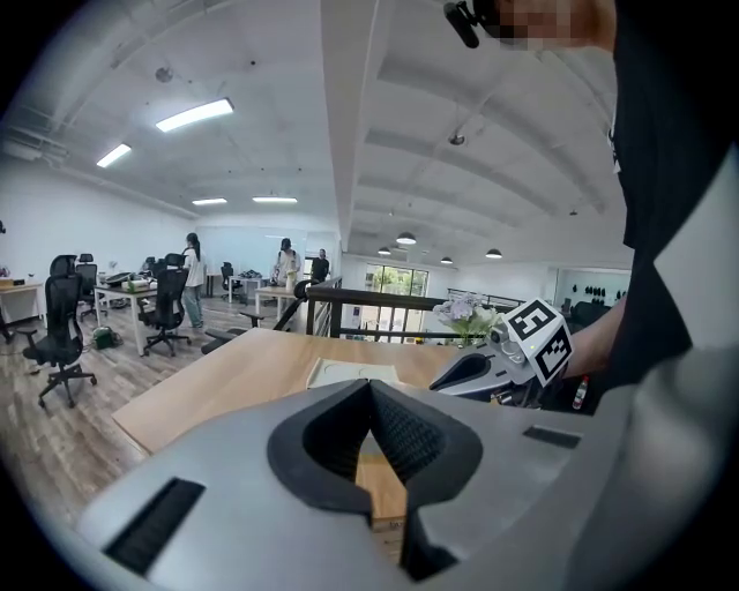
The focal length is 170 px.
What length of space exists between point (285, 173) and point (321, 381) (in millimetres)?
5300

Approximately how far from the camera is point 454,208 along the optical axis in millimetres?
4460

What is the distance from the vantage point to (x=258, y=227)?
15.575 feet

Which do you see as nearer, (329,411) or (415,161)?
(329,411)

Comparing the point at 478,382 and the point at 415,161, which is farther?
the point at 415,161

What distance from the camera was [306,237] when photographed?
511.5 cm

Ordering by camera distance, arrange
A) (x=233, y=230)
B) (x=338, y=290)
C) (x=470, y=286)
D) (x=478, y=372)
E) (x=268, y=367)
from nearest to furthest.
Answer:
(x=478, y=372), (x=268, y=367), (x=338, y=290), (x=233, y=230), (x=470, y=286)

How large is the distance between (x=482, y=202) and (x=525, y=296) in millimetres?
3608

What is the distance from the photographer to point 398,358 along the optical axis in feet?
2.540

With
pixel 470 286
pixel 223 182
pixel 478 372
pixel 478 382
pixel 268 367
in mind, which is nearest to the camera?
pixel 478 382

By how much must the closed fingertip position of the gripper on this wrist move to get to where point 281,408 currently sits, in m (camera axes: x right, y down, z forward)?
(-0.048, -0.003, -0.045)

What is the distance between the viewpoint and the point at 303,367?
1.946 feet

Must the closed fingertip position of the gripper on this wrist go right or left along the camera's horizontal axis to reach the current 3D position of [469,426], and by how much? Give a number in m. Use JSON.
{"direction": "right", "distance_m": 0.028}

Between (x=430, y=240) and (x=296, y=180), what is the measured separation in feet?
15.926

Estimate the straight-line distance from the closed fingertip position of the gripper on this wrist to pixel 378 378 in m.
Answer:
0.408

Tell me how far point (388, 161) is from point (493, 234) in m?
4.591

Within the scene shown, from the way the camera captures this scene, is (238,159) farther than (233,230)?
No

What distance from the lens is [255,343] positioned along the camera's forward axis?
0.707 meters

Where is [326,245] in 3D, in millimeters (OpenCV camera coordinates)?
(-1373, -1567, 5250)

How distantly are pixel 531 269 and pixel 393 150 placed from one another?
5.954 metres

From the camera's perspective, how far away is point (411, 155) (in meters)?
2.946

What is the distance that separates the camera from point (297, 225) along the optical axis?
5.029 meters

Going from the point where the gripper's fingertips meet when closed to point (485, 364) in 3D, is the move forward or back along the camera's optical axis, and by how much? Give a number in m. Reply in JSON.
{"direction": "forward", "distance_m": 0.100}

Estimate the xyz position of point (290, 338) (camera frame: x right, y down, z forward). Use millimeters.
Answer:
(-407, 222, 832)

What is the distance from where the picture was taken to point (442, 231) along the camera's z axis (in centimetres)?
572.8

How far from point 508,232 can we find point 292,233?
7.221 metres

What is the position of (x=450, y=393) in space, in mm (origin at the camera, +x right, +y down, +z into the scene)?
(105, 128, 198)
